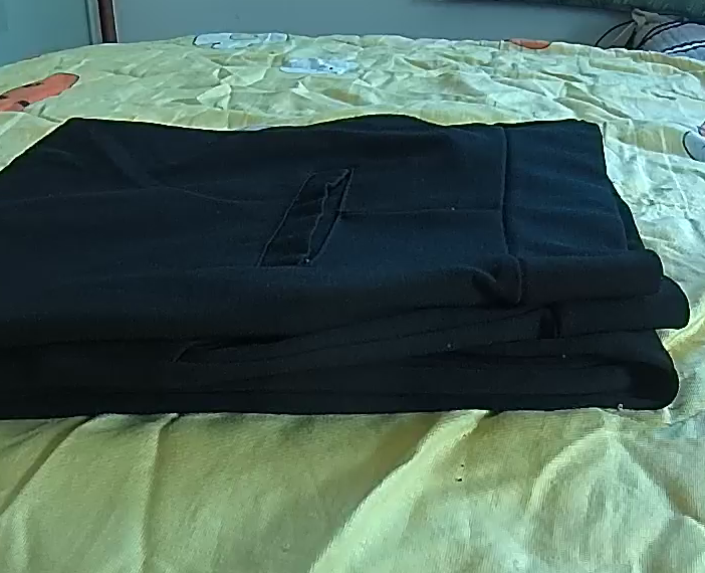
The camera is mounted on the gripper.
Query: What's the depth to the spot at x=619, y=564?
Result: Approximately 5.8in
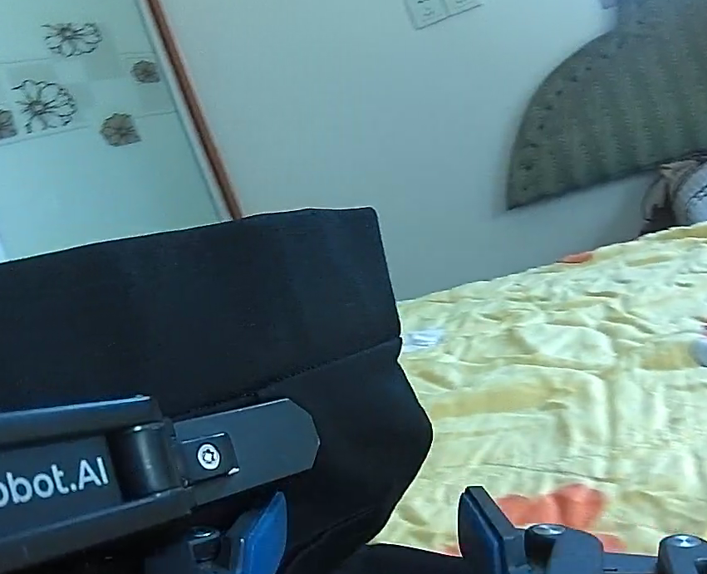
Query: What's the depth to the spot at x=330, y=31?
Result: Approximately 60.9in
